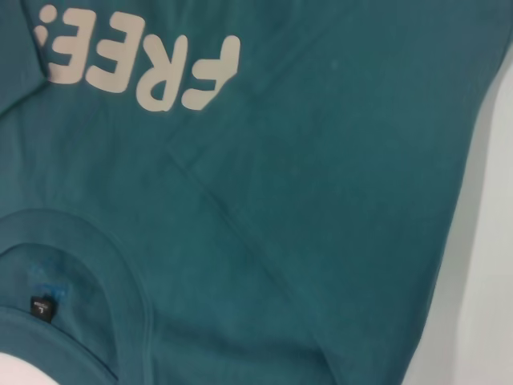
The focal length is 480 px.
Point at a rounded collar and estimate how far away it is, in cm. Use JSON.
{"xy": [104, 265], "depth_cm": 31.2}
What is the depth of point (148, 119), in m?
0.32
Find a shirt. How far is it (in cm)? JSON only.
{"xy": [320, 160], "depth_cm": 27.4}
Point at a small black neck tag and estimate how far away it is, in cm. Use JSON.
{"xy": [42, 308], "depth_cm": 32.3}
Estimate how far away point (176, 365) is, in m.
0.28
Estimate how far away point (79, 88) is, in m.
0.34
